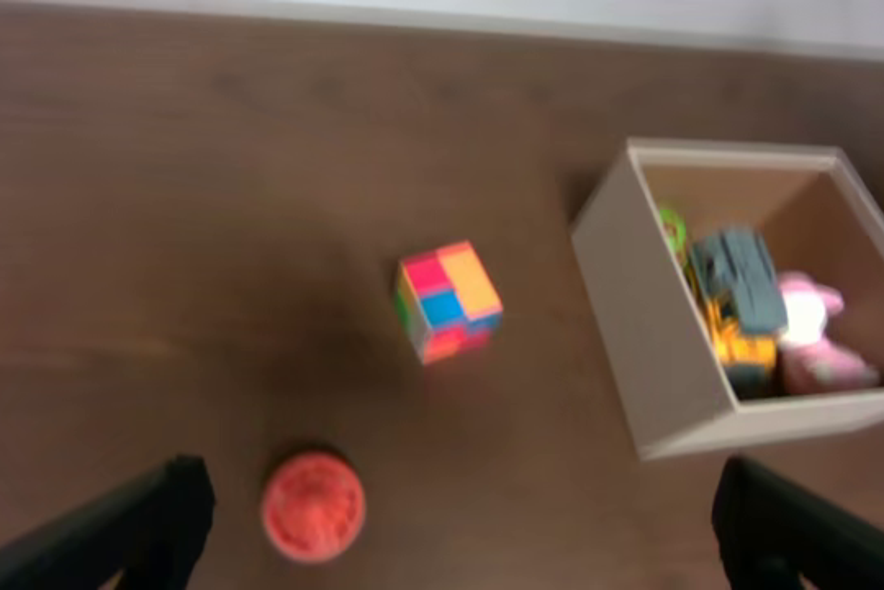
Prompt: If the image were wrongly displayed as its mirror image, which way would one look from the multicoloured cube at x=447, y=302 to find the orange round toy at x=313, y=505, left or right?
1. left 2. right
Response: 2.

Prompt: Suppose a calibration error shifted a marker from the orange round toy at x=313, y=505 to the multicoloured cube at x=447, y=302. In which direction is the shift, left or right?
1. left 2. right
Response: 2.

